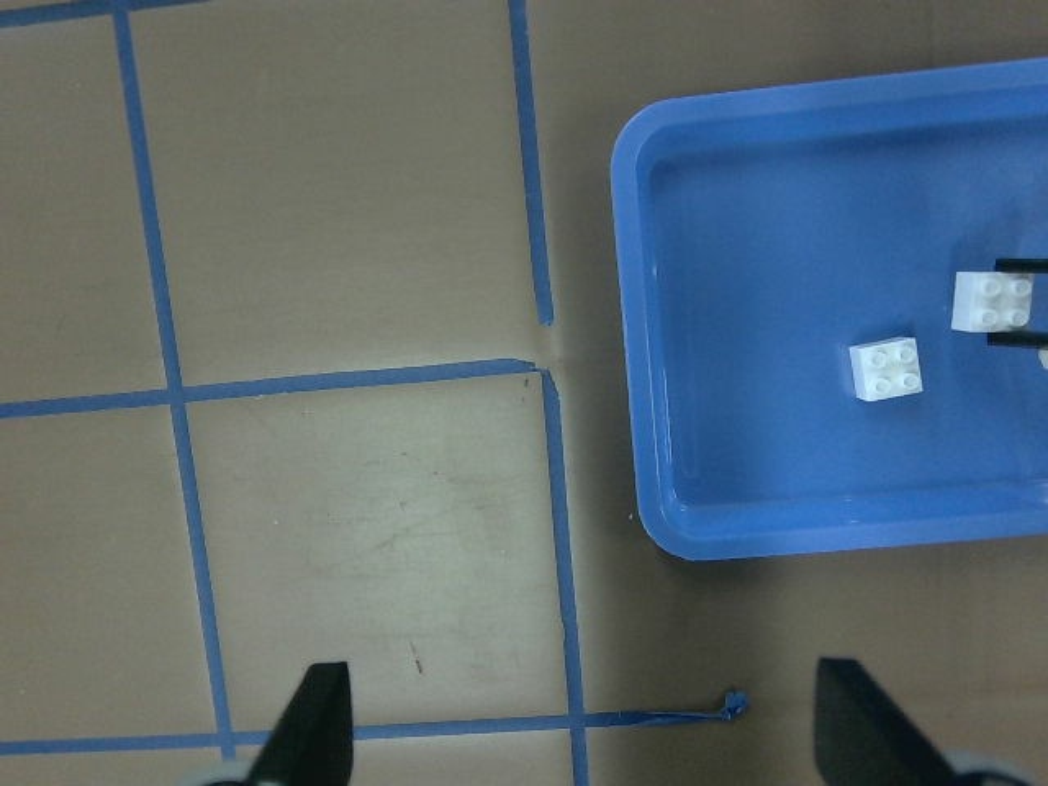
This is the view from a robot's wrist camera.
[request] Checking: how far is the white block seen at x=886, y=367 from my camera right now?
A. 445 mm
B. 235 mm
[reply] A.
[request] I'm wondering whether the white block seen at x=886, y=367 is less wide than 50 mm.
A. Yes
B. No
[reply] A.
